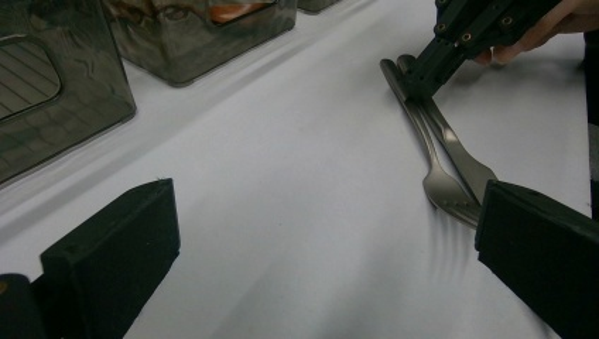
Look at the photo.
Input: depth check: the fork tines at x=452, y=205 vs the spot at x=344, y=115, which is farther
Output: spot at x=344, y=115
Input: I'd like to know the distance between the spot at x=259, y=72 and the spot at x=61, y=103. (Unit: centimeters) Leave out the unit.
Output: 13.2
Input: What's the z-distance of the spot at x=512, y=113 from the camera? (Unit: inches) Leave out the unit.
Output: 9.4
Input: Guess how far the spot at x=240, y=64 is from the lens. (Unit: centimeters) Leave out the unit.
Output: 24.7
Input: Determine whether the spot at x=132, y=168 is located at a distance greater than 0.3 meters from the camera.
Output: no
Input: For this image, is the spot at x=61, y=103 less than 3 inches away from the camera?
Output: no
